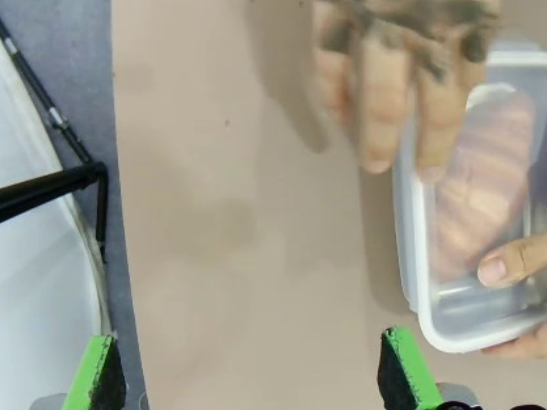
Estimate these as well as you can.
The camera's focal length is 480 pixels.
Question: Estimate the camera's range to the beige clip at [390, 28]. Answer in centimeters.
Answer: Beige clip not found

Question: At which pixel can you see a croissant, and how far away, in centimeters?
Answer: [488, 176], 29.5 cm

